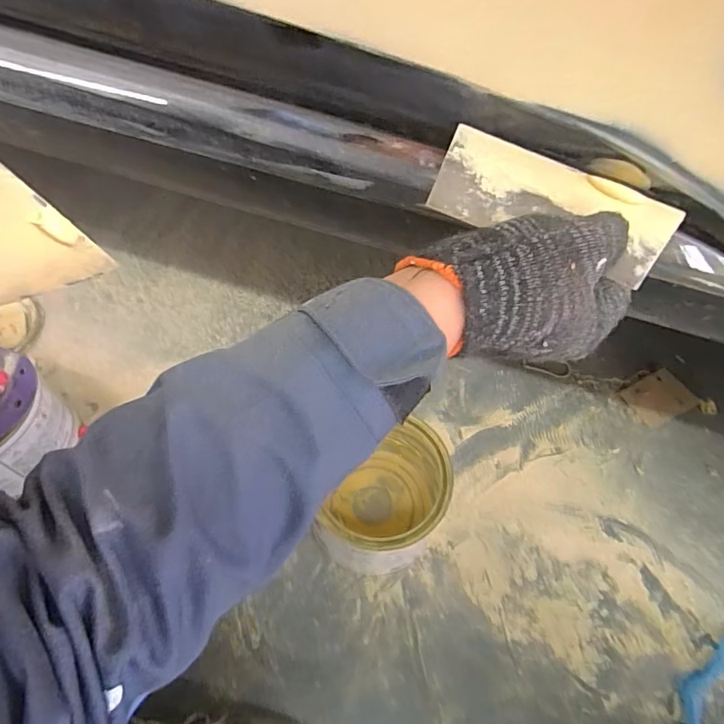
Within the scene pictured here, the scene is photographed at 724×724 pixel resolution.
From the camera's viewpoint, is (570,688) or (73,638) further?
(570,688)

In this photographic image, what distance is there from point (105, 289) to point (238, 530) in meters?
0.760

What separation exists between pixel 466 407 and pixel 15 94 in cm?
61.5

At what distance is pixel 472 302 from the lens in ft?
0.700

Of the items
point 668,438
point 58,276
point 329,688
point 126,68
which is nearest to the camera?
point 58,276

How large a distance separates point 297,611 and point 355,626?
7.0 centimetres

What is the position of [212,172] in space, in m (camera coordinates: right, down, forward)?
(-0.127, -0.161, 0.414)

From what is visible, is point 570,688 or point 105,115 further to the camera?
point 570,688

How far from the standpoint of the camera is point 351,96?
1.025ft

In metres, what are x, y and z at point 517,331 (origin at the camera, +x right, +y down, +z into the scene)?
(0.073, -0.014, 0.231)

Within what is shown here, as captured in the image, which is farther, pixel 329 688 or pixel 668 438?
pixel 668 438

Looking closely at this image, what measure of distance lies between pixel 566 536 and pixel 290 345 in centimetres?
56.1

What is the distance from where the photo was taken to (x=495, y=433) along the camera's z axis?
0.706 meters

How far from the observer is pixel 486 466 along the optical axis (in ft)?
2.227

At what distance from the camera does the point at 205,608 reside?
0.204 metres

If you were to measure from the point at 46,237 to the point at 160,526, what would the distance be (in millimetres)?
196

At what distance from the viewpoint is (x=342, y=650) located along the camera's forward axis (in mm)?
547

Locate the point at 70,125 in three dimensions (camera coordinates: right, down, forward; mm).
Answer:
(-251, -204, 418)

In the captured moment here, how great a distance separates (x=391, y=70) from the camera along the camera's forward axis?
27.9 centimetres

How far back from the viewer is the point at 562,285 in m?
0.220

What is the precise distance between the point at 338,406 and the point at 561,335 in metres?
0.113

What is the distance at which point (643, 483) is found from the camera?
0.678 meters

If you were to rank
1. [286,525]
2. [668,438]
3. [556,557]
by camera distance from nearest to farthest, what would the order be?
[286,525] < [556,557] < [668,438]
